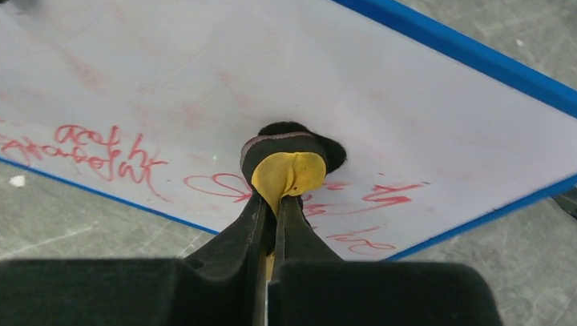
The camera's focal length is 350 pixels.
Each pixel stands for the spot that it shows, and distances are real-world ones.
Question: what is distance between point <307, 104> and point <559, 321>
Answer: 13.7 in

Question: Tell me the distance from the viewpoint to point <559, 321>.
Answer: 12.4 in

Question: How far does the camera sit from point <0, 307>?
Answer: 1.2 in

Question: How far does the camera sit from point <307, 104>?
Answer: 5.0 in

